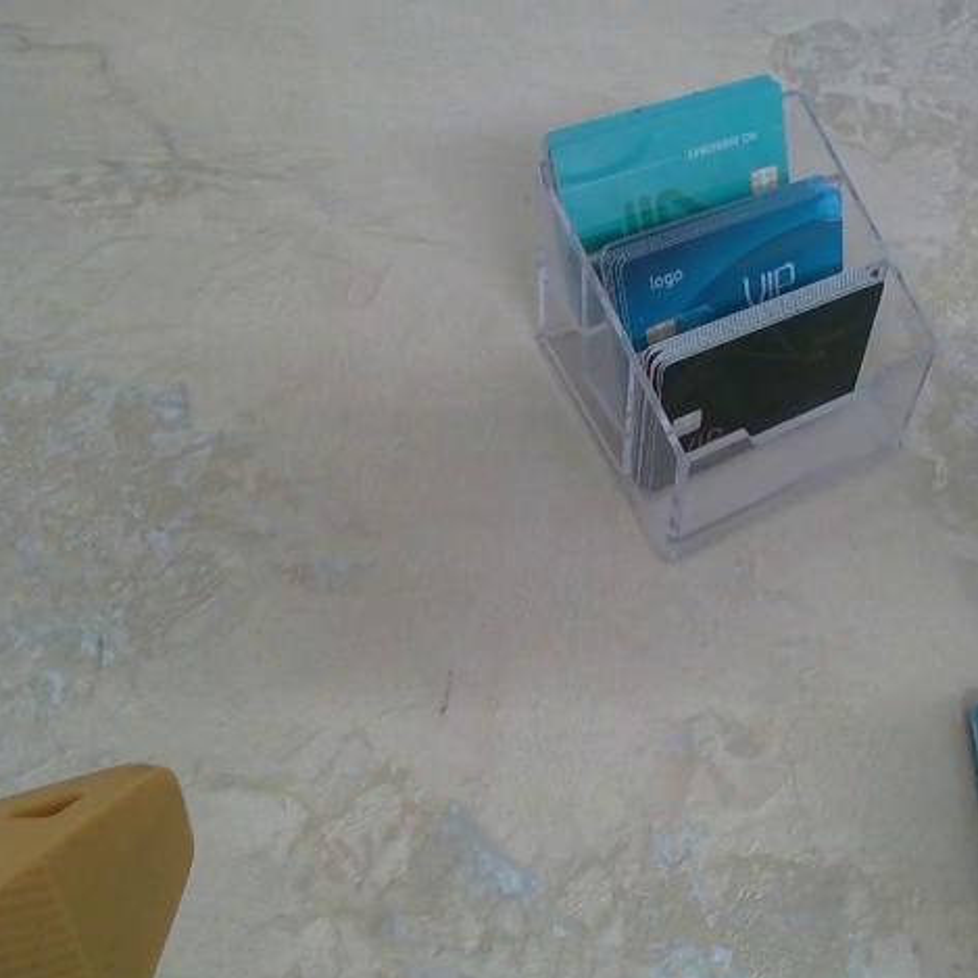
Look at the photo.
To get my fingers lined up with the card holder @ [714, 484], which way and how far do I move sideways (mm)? 47 millimetres right
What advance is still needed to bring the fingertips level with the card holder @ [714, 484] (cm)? About 18.7 centimetres
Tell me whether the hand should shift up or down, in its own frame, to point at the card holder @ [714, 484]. Down
